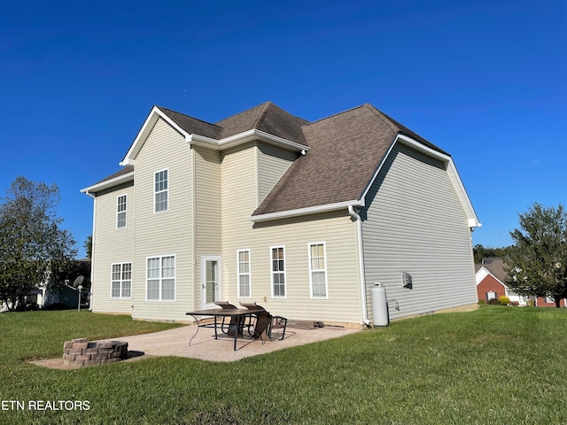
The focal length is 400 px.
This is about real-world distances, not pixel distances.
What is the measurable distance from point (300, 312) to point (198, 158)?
264 inches

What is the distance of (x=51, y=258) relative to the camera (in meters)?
30.4

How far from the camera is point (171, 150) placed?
50.4ft

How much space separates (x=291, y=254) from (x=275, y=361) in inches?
232

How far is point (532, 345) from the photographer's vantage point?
7.63 metres

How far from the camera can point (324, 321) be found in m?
11.8

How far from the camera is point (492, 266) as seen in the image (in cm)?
5016

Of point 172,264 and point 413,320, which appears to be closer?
point 413,320

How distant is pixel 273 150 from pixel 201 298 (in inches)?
233

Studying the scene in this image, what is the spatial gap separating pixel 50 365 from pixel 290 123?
1264cm

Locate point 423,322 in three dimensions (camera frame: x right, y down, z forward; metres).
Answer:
(3.90, 3.08, 11.15)

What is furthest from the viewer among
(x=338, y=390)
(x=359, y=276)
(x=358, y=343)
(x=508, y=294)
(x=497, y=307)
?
(x=508, y=294)

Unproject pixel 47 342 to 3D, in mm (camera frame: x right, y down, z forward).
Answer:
(-5927, 3258, 10016)

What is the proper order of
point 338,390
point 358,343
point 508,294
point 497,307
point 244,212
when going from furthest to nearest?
1. point 508,294
2. point 497,307
3. point 244,212
4. point 358,343
5. point 338,390

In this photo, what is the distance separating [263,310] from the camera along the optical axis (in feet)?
30.4

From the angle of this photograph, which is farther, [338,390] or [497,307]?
[497,307]

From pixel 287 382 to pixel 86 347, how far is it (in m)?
4.09

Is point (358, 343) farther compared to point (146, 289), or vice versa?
point (146, 289)

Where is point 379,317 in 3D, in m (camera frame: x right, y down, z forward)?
(2.66, 2.90, 11.03)

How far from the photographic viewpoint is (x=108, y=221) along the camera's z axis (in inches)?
795

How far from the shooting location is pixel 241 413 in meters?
4.36

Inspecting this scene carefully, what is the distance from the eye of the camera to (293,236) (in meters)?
12.8

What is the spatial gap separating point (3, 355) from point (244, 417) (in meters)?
6.71
